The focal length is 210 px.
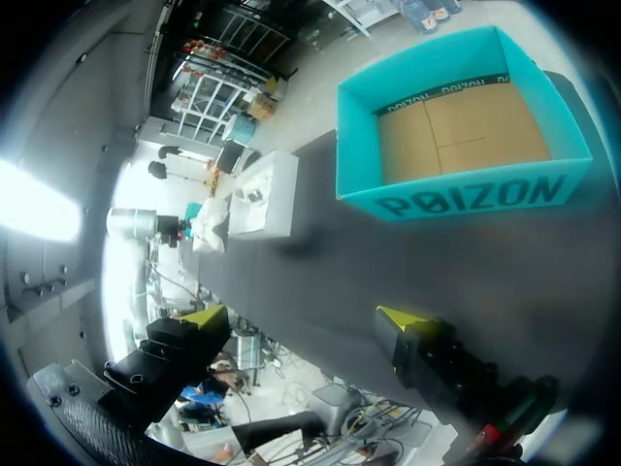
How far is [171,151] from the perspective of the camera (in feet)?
12.272

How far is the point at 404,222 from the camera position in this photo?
1.235ft

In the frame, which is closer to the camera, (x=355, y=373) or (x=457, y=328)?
(x=457, y=328)

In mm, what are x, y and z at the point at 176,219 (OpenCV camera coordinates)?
(-437, -49, 603)

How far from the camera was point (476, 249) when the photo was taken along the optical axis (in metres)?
0.253

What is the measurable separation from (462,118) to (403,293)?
0.381m

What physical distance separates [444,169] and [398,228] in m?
0.156

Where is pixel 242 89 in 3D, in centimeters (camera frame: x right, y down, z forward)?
(-100.2, -233.4, 260.8)

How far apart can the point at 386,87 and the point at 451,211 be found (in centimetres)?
30.1

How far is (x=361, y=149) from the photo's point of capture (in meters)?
0.376

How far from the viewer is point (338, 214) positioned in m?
0.523

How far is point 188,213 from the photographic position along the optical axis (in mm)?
1798

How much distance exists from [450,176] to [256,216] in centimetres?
76.6

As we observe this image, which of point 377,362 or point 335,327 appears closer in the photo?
point 377,362

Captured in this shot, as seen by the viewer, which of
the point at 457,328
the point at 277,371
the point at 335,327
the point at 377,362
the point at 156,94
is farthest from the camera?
the point at 156,94

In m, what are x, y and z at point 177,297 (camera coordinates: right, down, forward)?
(-2.734, 1.365, 3.659)

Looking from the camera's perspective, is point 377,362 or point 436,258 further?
point 377,362

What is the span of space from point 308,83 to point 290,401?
12.811 feet

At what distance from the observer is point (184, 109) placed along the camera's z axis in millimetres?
2955

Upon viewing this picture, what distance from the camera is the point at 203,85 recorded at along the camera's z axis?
3.043 m

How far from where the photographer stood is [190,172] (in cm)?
413.7

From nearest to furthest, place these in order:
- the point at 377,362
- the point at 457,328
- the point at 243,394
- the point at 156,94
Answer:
the point at 457,328 < the point at 377,362 < the point at 243,394 < the point at 156,94

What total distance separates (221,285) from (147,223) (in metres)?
0.720
